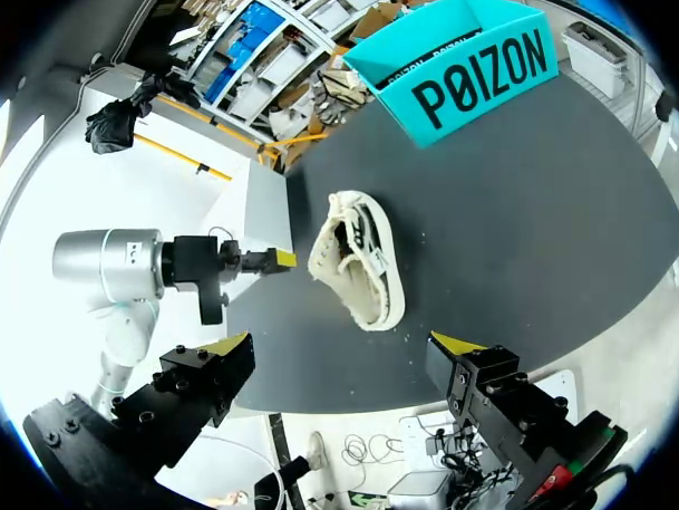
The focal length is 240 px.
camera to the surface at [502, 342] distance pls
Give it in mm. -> 235 mm or so.
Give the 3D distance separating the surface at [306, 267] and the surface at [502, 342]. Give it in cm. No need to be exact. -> Approximately 41 cm.
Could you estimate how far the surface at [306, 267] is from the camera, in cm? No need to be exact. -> It's 52 cm away.
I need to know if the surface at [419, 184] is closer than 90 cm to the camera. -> Yes
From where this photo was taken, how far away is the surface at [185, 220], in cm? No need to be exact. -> About 156 cm from the camera.
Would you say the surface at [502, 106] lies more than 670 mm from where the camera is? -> No
